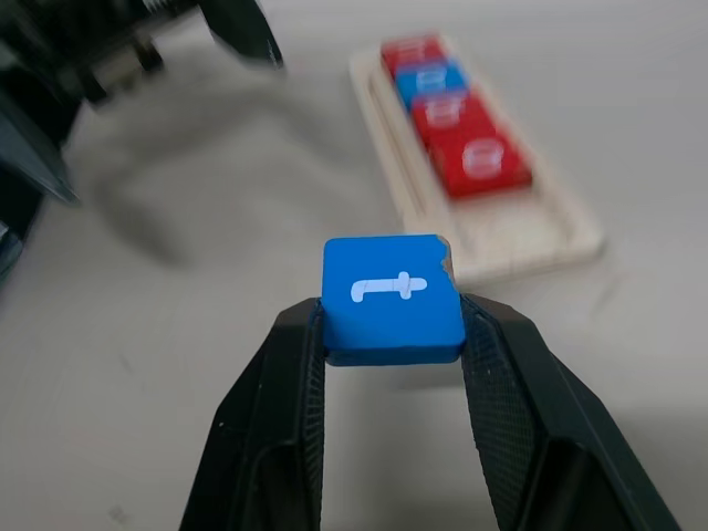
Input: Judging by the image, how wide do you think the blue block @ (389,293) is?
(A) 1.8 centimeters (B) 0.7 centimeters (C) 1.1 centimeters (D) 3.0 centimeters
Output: D
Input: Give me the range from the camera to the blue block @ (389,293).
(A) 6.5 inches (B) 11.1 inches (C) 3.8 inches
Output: C
